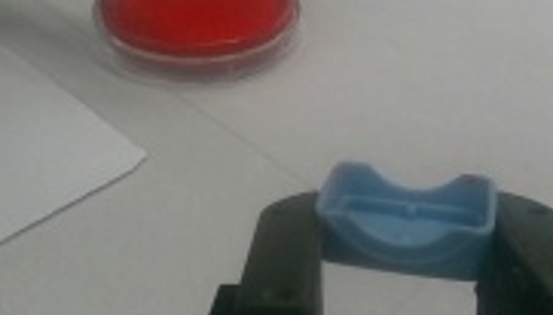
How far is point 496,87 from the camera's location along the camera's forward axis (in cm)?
25.4

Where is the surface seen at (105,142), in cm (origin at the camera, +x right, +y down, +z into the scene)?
(-5.5, -0.5, 22.7)

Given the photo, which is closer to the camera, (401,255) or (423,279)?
(401,255)

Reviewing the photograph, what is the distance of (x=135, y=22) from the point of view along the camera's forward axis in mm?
259

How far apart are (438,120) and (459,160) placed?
22 mm

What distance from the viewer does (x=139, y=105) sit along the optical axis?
24.2cm

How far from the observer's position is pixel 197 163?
0.220m

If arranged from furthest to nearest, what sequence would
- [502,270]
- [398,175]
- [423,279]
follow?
[398,175]
[423,279]
[502,270]

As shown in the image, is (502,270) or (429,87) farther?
(429,87)

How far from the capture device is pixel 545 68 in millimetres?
264

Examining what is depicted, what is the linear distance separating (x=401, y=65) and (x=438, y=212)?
0.608 ft

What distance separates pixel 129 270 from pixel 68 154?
0.054 meters

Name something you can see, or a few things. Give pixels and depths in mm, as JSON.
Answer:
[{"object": "pale blue cap", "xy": [407, 218], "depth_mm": 86}]

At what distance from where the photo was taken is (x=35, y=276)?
0.186 meters

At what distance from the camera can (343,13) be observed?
293 mm

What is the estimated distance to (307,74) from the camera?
0.258 metres

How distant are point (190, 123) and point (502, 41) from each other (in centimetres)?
13.8

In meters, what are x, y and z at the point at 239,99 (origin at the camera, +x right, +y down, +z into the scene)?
(-0.012, -0.021, 0.246)
